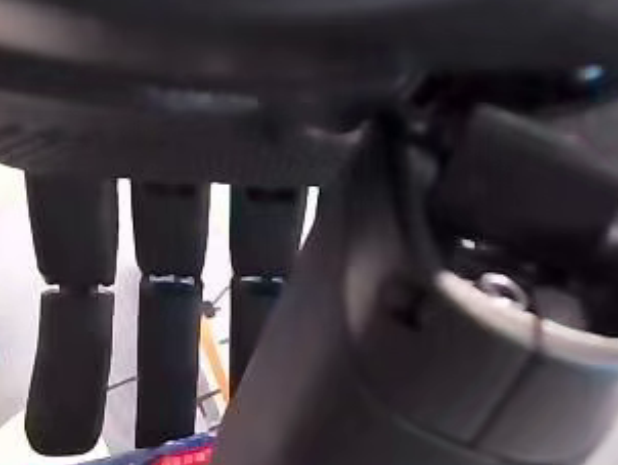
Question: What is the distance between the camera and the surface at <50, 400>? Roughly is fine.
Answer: Close to 6 in.

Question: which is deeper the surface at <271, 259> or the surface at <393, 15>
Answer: The surface at <271, 259> is farther.

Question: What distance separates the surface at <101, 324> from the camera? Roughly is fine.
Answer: Approximately 6 in.

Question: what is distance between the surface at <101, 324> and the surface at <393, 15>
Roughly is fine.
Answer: ~5 in

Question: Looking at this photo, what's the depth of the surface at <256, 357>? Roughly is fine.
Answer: I'd estimate 3 in.

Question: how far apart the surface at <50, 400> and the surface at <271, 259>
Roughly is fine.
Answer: Roughly 3 in.

